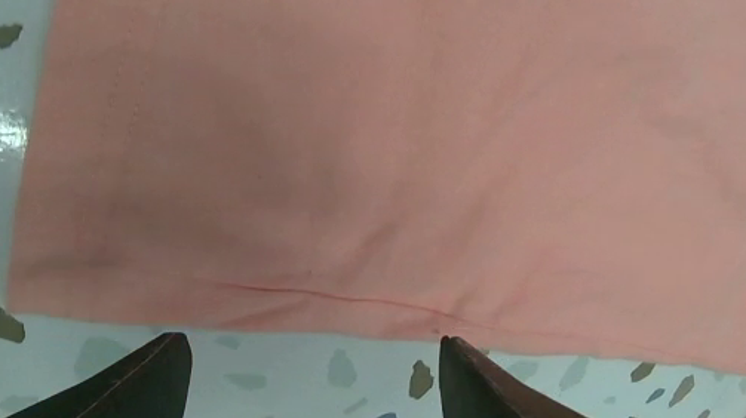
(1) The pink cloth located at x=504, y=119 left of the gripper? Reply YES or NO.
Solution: NO
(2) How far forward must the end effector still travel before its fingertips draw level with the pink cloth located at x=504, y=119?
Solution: around 84 mm
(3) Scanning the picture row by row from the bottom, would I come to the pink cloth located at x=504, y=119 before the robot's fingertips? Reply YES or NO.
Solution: NO
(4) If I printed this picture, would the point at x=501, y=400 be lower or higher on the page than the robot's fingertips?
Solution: lower
